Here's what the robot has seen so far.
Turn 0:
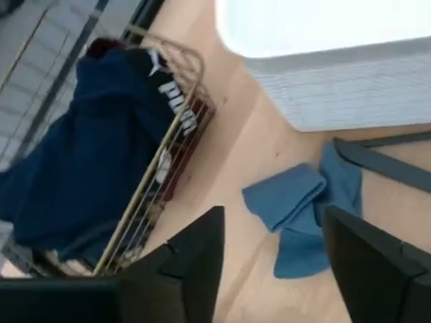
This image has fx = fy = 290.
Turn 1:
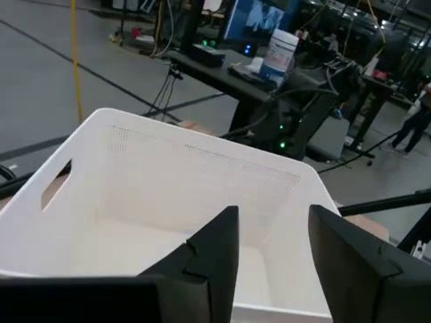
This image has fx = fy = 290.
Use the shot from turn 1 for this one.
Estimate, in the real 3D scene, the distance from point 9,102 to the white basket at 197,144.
258.8 centimetres.
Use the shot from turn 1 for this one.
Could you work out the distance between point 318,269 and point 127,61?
452.4 centimetres.
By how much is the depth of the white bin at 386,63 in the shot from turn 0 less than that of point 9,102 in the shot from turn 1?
231.8 centimetres.
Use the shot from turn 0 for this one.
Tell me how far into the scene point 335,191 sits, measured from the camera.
29.4 centimetres.
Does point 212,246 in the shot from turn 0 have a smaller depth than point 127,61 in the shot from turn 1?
Yep.
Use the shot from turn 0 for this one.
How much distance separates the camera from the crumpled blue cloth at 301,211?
28.8 centimetres.
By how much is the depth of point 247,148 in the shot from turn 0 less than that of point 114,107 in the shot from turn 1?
256.6 centimetres.
